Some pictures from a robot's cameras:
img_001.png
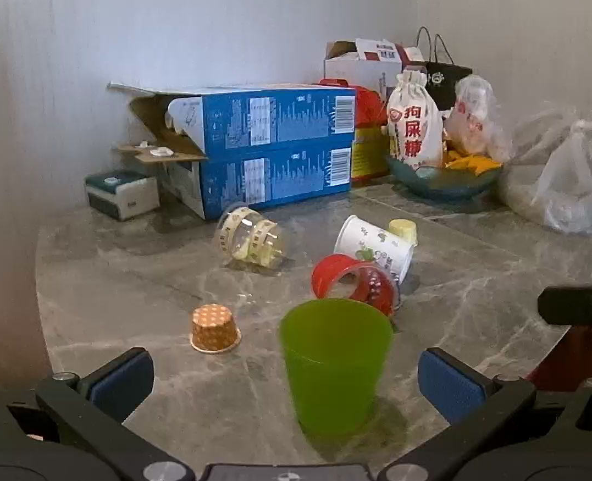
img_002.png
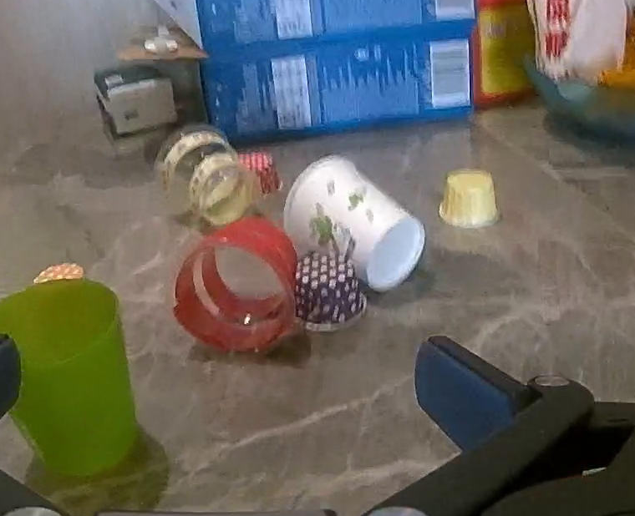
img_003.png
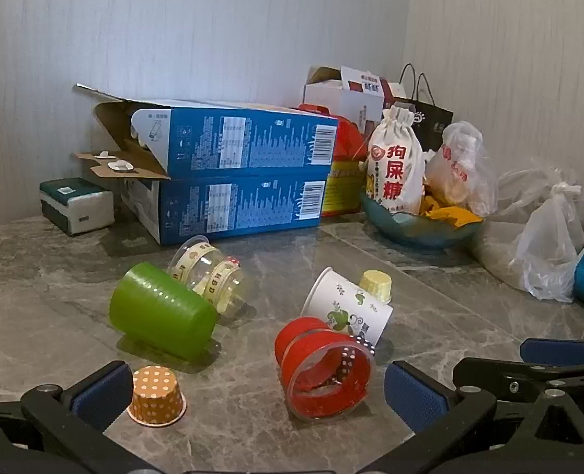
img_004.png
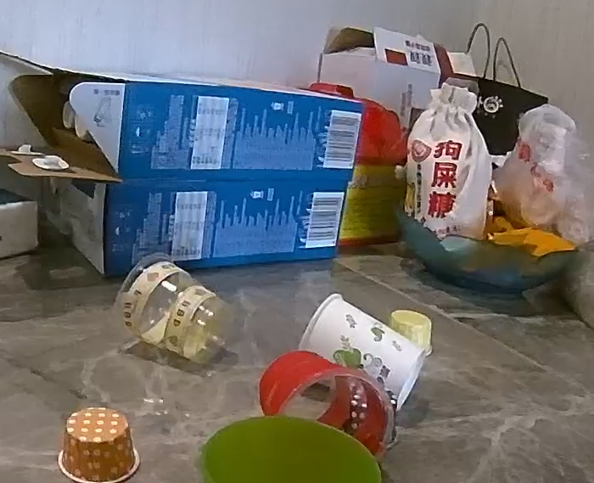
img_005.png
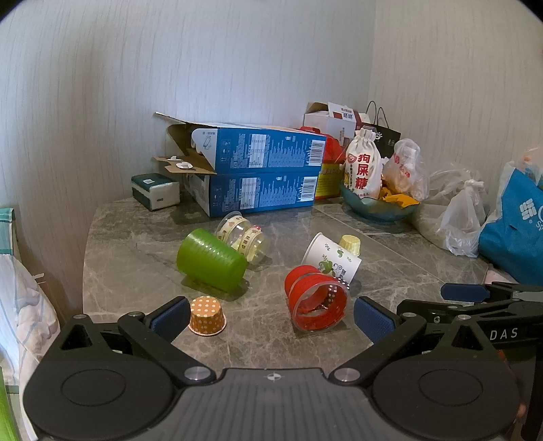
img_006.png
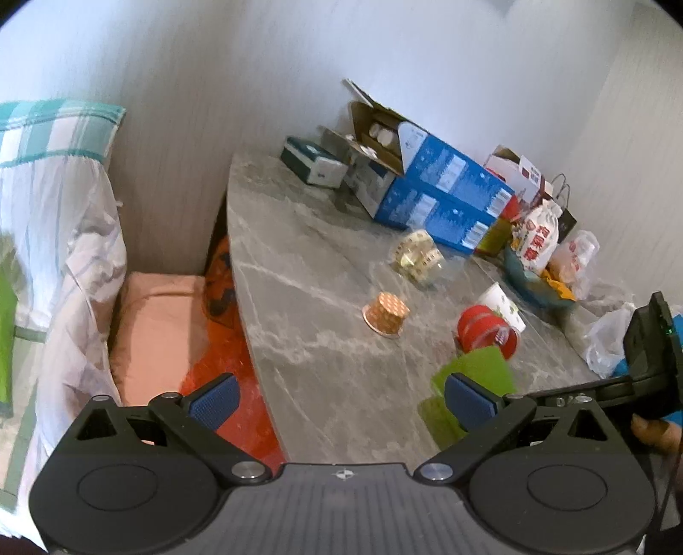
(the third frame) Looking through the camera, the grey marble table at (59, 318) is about 14.3 inches away.
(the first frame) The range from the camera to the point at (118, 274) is 19.9 inches.
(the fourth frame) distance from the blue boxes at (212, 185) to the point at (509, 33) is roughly 32.6 inches
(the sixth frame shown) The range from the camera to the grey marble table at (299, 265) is 15.1 inches.
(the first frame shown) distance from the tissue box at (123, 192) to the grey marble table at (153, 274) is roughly 9.3 inches
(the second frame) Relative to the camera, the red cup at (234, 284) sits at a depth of 17.4 inches.
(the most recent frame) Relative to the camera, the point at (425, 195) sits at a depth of 23.9 inches.
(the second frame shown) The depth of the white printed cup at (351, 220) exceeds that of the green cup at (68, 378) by 6.0 inches.
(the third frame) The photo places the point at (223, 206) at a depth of 23.7 inches.
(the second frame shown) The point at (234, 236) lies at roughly 13.9 inches from the camera.
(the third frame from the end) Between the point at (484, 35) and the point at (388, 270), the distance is 25.6 inches.
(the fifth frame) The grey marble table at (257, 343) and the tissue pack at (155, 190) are 18.1 inches apart.
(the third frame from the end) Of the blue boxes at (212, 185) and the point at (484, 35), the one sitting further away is the point at (484, 35).
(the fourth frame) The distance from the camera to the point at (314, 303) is 26.0 inches.
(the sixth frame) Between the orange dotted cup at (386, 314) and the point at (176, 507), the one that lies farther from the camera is the orange dotted cup at (386, 314).
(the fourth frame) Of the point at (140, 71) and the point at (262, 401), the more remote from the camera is the point at (140, 71).
